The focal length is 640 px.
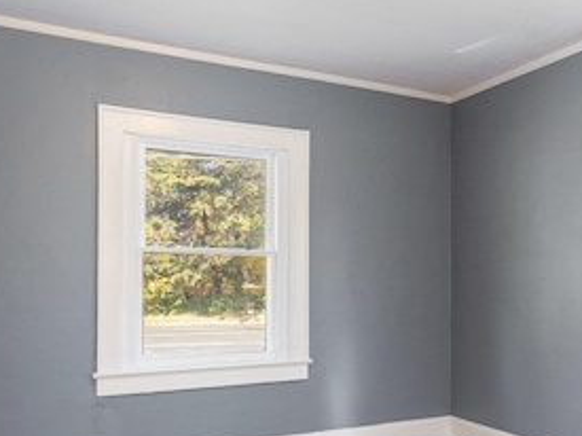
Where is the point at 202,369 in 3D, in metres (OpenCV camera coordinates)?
(-0.55, 0.95, 4.01)

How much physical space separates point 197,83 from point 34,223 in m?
1.30

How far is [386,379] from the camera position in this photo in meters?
4.57

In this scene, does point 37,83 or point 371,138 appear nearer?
point 37,83

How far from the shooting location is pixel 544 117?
4.07m

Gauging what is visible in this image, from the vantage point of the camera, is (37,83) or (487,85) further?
(487,85)

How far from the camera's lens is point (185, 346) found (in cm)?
408

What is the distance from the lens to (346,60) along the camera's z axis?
4.28m

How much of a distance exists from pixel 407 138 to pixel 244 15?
1733mm

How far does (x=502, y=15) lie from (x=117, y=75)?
2.23 meters

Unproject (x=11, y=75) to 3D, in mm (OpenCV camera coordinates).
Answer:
(-1523, -772, 3765)

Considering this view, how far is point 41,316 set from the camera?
3698mm

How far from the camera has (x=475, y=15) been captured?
3499 millimetres

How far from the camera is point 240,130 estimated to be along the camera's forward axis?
14.0ft

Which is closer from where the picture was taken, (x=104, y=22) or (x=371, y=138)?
(x=104, y=22)

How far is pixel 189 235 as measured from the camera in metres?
4.15

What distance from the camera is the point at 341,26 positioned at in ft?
12.2

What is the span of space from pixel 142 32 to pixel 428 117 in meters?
2.19

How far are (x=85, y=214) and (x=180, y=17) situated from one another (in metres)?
1.23

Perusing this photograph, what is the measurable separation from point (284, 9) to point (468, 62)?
138cm

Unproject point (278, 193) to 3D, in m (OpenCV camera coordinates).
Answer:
(-0.07, -0.15, 4.39)
